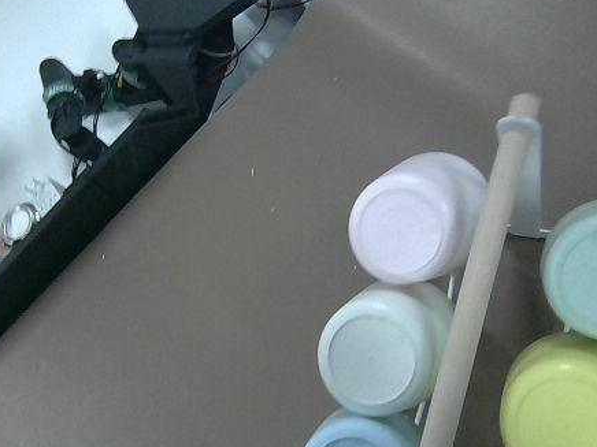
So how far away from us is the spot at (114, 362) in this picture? approximately 57.7 cm
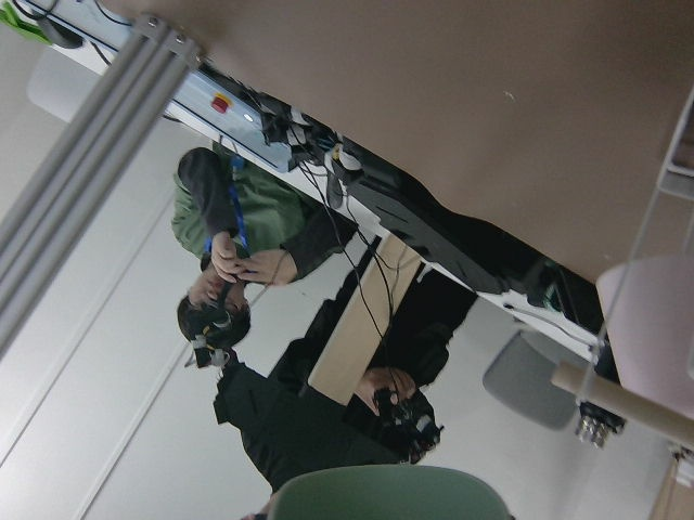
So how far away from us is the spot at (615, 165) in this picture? approximately 34.3 cm
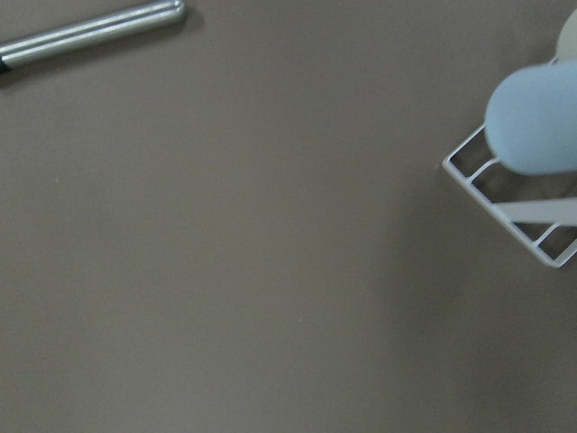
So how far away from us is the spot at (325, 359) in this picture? approximately 36.1 cm
